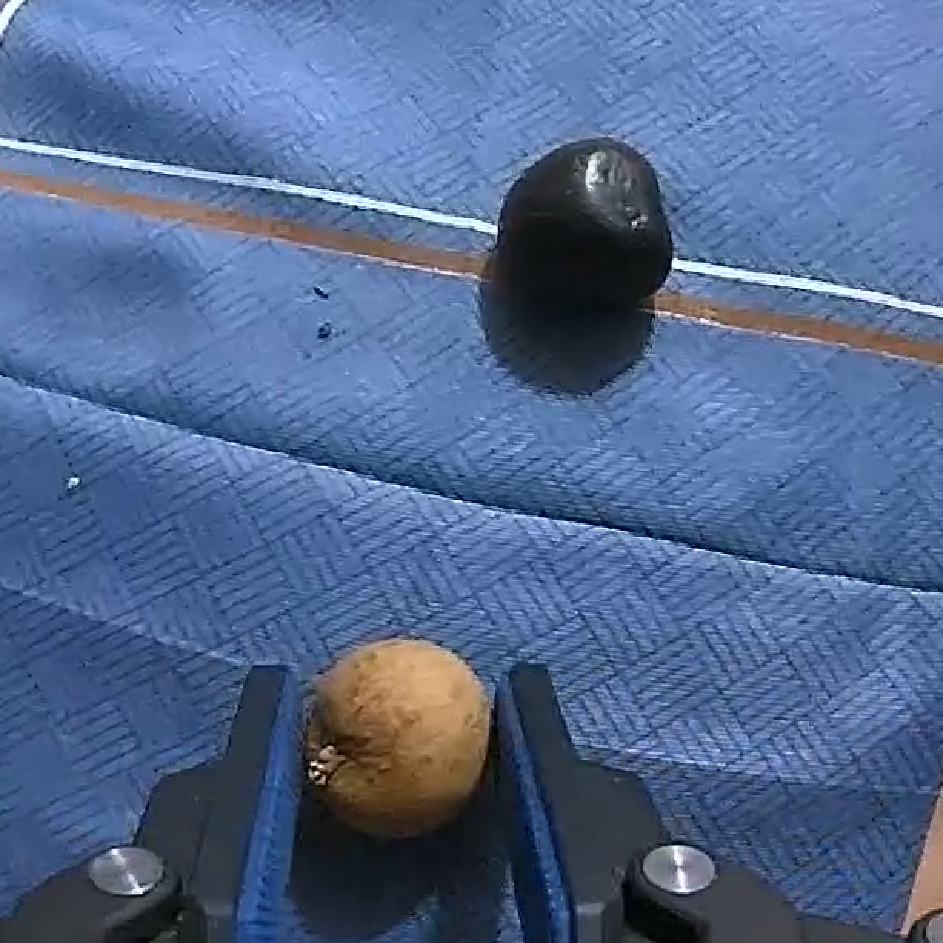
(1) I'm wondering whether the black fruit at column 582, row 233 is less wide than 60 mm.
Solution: yes
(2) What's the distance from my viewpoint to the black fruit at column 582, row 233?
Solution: 133 mm
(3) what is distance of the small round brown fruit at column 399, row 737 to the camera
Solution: 114 mm
